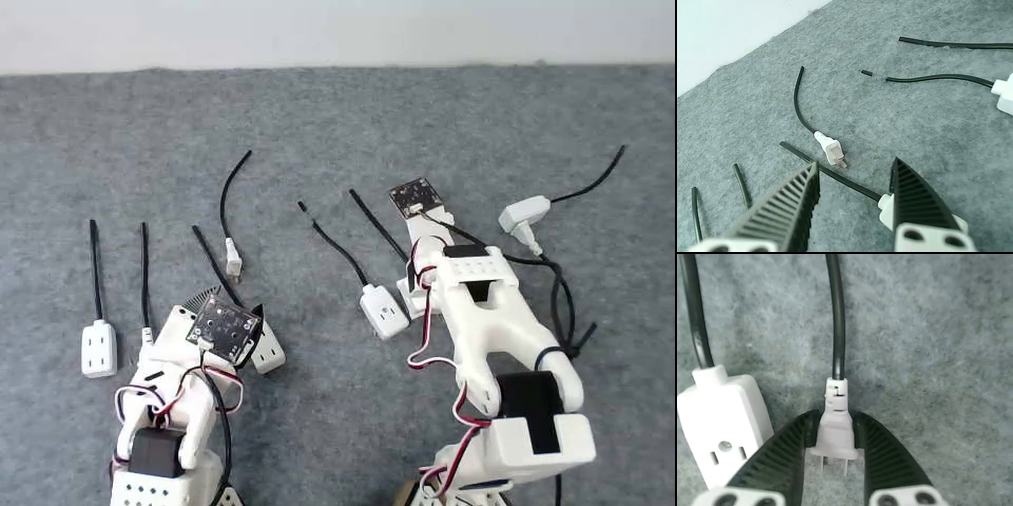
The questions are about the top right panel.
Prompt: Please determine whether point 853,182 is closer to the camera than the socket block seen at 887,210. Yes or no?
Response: No.

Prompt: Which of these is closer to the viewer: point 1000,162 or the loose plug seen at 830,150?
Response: Point 1000,162.

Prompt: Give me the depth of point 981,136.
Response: About 18.6 cm.

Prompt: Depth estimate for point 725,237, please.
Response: About 7.4 cm.

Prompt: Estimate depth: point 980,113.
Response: About 19.6 cm.

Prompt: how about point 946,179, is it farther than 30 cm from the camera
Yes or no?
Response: No.

